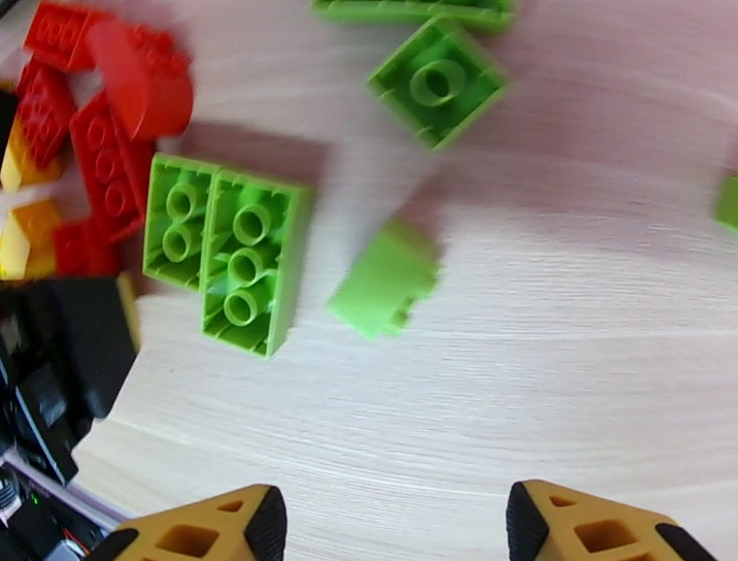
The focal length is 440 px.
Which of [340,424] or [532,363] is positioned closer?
[532,363]

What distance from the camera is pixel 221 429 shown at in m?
0.205

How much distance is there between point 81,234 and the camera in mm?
167

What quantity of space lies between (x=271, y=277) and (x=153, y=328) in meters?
0.086

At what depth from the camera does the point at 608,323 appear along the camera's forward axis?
14.8cm

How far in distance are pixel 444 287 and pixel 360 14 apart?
0.102m

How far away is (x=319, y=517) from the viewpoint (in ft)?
0.687

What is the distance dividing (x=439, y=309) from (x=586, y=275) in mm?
57

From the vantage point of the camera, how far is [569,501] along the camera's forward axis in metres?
0.072

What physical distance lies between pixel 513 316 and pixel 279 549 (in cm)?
11.4

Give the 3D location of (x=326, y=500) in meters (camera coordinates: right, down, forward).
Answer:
(-0.023, 0.114, 0.203)

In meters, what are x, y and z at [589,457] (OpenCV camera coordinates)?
(0.099, 0.080, 0.165)

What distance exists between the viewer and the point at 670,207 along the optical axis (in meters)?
0.130

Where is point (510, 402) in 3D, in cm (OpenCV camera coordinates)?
(5.7, 5.0, 16.6)

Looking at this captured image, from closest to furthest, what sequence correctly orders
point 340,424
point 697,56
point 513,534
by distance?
point 513,534 → point 697,56 → point 340,424

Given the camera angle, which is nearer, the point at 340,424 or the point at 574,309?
the point at 574,309

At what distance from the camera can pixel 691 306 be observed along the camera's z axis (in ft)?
0.449

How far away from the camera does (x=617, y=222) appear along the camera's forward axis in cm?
13.7

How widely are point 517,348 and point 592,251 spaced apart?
47mm

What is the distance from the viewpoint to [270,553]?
78 millimetres

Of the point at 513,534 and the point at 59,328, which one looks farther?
the point at 59,328

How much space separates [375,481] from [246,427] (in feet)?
0.224

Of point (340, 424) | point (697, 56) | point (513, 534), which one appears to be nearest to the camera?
point (513, 534)
